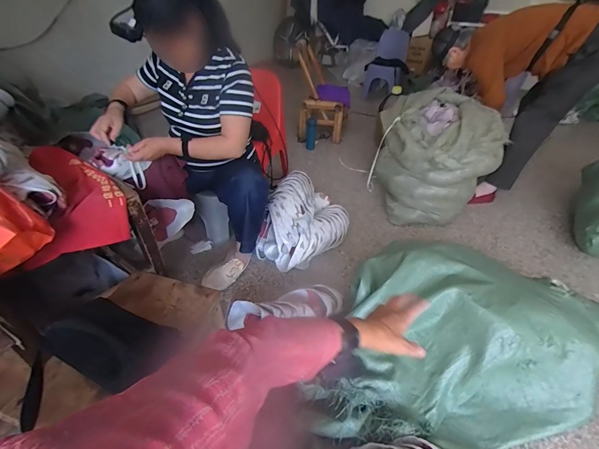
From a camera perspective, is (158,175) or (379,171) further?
(379,171)

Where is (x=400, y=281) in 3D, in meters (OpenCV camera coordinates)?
(0.316, 0.178, 0.954)

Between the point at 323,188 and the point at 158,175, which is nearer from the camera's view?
the point at 158,175

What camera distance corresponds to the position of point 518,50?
5.008ft

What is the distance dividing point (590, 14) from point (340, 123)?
1.341m

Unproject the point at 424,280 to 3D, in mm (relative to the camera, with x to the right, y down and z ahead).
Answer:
(388, 173, 944)

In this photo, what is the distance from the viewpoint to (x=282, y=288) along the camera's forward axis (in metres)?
1.246

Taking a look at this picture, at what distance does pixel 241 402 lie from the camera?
306mm

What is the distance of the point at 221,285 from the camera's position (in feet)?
3.944

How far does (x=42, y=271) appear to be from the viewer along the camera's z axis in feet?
3.567

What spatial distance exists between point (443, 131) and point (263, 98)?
86.9 cm

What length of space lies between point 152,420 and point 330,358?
0.915 feet

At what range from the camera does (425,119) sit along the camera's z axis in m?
1.541

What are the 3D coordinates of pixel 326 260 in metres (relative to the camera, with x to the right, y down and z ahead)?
(0.120, 0.158, 1.335)

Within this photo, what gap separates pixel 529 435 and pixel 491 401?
10.4 centimetres

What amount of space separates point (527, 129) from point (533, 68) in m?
0.294

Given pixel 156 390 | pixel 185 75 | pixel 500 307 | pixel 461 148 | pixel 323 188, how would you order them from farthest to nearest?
1. pixel 323 188
2. pixel 461 148
3. pixel 185 75
4. pixel 500 307
5. pixel 156 390

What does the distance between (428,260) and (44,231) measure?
1.040 m

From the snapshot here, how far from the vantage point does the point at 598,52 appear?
1344mm

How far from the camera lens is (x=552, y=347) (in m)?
0.790

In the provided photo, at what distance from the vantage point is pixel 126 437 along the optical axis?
7.40 inches

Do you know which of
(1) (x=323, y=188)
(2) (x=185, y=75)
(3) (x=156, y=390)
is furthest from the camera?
(1) (x=323, y=188)

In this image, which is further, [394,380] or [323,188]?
[323,188]
